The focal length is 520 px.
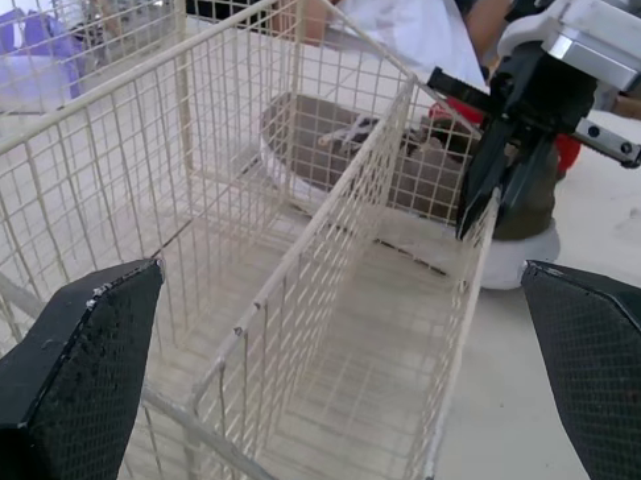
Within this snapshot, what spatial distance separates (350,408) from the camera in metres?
0.298

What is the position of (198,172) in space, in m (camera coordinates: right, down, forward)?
(-0.102, -0.056, 0.427)

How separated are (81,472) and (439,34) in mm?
1083

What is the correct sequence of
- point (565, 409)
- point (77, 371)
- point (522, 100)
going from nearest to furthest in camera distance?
point (77, 371)
point (565, 409)
point (522, 100)

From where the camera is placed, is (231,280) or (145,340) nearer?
(145,340)

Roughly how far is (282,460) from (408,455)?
2.65 inches

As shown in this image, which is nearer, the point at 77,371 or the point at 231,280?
the point at 77,371

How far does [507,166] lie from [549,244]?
0.428ft

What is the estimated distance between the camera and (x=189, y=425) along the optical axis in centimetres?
11.6

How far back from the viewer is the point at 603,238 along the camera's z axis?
464 millimetres

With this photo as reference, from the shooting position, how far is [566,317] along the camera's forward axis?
0.087 metres

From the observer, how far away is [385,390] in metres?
0.310

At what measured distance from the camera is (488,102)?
0.899ft

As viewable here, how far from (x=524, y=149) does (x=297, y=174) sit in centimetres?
19.0

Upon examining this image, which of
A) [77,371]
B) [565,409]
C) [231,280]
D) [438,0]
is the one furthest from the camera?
[438,0]

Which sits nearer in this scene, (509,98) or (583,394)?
(583,394)

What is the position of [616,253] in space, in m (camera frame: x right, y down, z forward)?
(0.248, 0.012, 0.446)

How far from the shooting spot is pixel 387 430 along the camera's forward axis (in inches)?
11.42

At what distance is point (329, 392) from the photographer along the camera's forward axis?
0.304m

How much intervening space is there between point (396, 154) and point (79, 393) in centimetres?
30.4

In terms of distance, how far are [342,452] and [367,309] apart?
107 mm

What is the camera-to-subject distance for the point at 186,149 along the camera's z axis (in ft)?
1.305

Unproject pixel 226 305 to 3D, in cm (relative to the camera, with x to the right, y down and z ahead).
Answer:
(-6.3, 4.4, 34.4)
